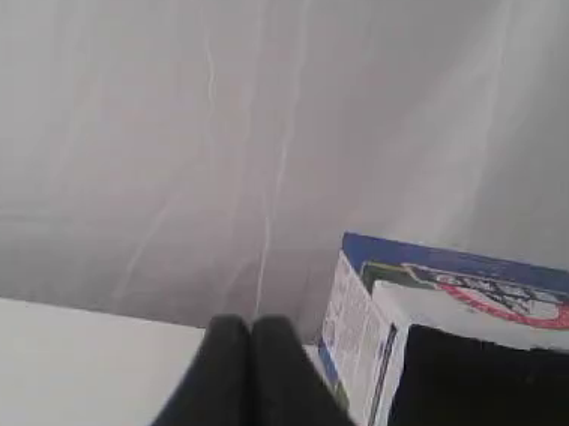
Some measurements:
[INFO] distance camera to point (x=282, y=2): 64.6cm
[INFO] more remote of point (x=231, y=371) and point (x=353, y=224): Point (x=353, y=224)
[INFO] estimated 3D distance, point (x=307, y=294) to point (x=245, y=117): 18.7cm
